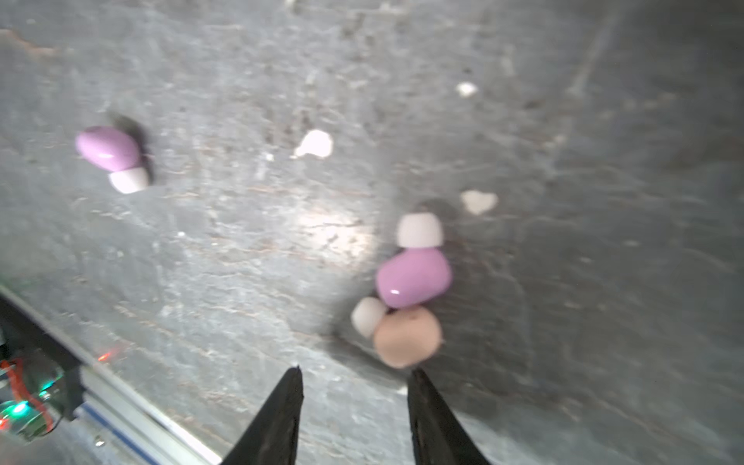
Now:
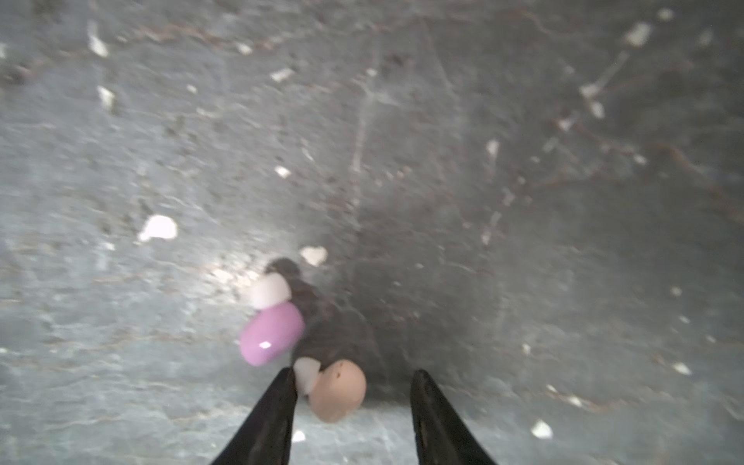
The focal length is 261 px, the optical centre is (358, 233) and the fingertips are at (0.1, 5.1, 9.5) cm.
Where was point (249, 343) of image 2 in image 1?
[383, 283]
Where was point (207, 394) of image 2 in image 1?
[327, 320]
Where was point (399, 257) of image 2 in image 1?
[603, 225]
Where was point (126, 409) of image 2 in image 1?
[259, 310]
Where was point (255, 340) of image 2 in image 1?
[390, 282]
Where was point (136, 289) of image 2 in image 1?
[284, 203]
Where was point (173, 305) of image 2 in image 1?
[313, 226]
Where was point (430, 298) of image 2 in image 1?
[634, 291]
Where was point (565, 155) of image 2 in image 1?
out of view
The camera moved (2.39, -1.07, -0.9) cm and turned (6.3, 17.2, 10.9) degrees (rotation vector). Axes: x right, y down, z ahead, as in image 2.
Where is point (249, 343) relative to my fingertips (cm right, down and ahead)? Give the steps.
Same point in image 1: (383, 283)
Lens distortion: small
Corrected for the turn = (383, 283) rotated by (-6.3, -17.2, -10.9) degrees = (316, 316)
Parallax in x = 316 - 249 = 67 px
Pixels from centre = 316 - 358 = -42 px
Depth = (focal length · move right - pixels from centre · move ahead) / parallax = (261 · 2.39 - (-42) · (-0.9)) / 67 = (623.79 - 37.8) / 67 = 585.99 / 67 = 8.7 cm
Right of the camera ≈ -3.7 cm
Down from the camera ≈ 3.5 cm
From the fingertips = (right, down, depth) - fingertips = (-3.7, 3.5, 8.7) - (0.1, 5.1, 9.5) = (-3.8, -1.6, -0.8) cm
Would closing now pinch that exact spot? maybe
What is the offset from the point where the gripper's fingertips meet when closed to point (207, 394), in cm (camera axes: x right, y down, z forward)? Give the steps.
Same point in image 1: (327, 320)
Lens distortion: small
Corrected for the turn = (327, 320) rotated by (-6.3, -17.2, -10.9) degrees = (262, 375)
Parallax in x = 262 - 207 = 55 px
Pixels from centre = 262 - 358 = -96 px
Depth = (focal length · move right - pixels from centre · move ahead) / parallax = (261 · 2.39 - (-96) · (-0.9)) / 55 = (623.79 - 86.4) / 55 = 537.39 / 55 = 9.8 cm
Right of the camera ≈ -5.7 cm
Down from the camera ≈ 5.6 cm
From the fingertips = (right, down, depth) - fingertips = (-5.7, 5.6, 9.8) - (0.1, 5.1, 9.5) = (-5.8, 0.5, 0.3) cm
Would closing now pinch that exact spot? no
